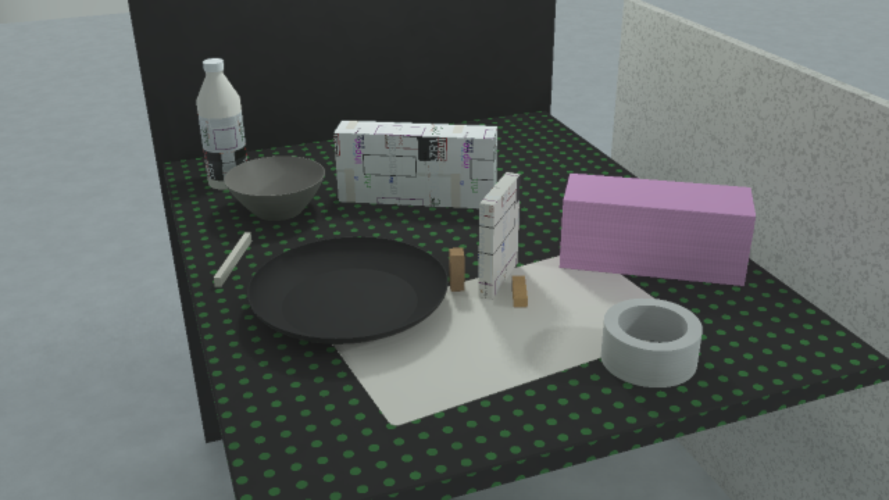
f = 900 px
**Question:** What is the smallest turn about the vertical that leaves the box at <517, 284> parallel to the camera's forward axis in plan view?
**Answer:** 1 degree

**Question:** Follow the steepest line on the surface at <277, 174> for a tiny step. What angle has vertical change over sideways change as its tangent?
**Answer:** 57 degrees

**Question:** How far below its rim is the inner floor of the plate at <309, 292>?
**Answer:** 3 cm

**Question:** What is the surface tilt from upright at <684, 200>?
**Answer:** 90 degrees

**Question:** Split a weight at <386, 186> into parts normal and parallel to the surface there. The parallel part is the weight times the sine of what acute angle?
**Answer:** 90 degrees

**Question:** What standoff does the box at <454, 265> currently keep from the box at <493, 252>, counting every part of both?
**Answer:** 2 cm

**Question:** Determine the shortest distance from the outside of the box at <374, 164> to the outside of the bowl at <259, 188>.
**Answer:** 2 cm

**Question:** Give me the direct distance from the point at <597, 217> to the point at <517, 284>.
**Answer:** 14 cm

